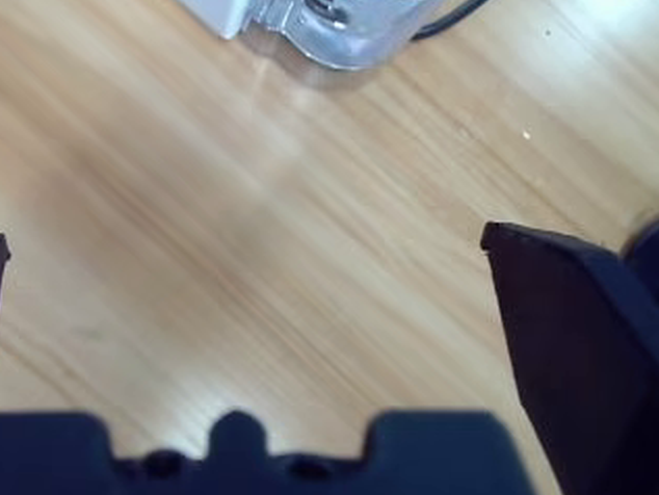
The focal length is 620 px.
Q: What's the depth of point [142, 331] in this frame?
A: 10.9 inches
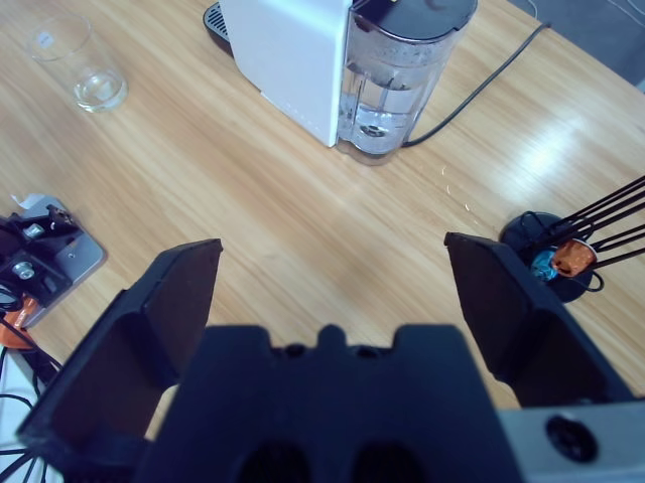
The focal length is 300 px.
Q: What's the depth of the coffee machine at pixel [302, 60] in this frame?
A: 11.4 inches
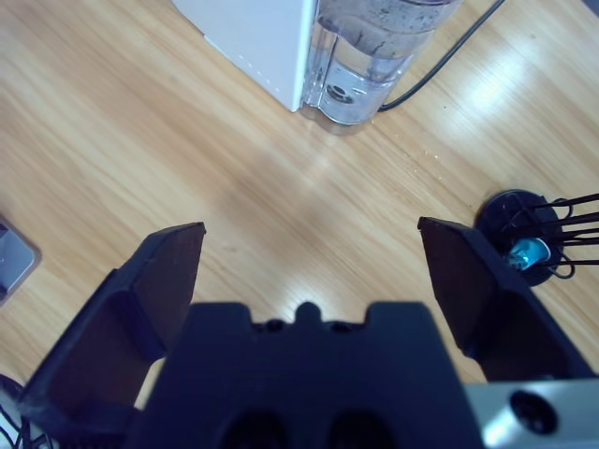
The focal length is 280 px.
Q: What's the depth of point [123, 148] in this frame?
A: 10.9 inches
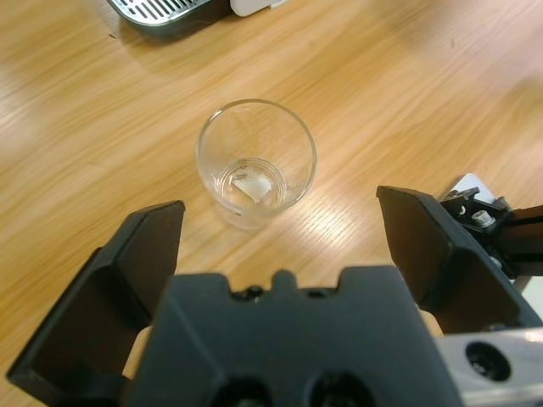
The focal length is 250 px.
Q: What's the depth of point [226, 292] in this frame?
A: 2.1 inches
